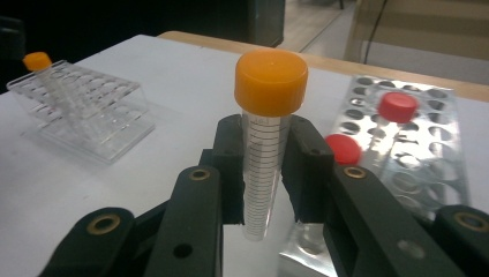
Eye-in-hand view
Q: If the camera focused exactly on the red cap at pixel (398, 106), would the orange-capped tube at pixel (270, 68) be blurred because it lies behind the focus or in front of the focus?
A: in front of the focus
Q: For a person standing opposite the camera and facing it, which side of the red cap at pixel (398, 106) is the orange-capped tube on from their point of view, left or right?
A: right
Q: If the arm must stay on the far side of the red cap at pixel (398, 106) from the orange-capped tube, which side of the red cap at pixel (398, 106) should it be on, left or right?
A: right
